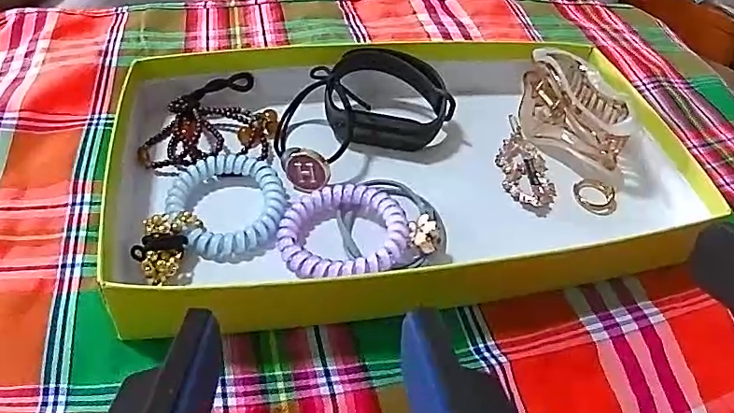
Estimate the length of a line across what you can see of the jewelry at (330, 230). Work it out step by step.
Physical span: about 5.5 cm
Edges: (276, 236), (408, 223)
Apparent span = sqrt((408 - 276)^2 + (236 - 223)^2) = 133 px
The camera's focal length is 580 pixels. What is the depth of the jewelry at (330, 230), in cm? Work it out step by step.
Depth = focal length * physical span / apparent span = 580 * 5.5 / 133 = 24.0 cm
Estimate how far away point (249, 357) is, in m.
0.20
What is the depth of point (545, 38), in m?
0.39
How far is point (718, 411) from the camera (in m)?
0.18
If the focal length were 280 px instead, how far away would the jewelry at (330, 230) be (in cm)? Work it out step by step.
Depth = focal length * physical span / apparent span = 280 * 5.5 / 133 = 11.6 cm
